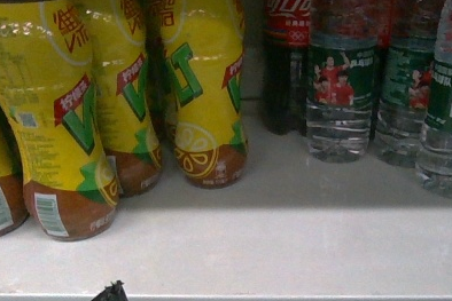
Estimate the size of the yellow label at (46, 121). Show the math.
Real size ≈ 11.9 cm
Edge pixels: (27, 4), (57, 188)
Size in pixels = √((57 − 27)² + (188 − 4)²) = 186 px
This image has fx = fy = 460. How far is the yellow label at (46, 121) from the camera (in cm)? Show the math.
Depth = focal length × real size / size in pixels = 460 × 11.9 / 186 = 29.4 cm
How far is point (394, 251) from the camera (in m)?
0.347
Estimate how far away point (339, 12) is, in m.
0.396
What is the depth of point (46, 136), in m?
0.303
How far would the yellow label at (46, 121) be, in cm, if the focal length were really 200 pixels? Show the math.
Depth = focal length × real size / size in pixels = 200 × 11.9 / 186 = 12.8 cm
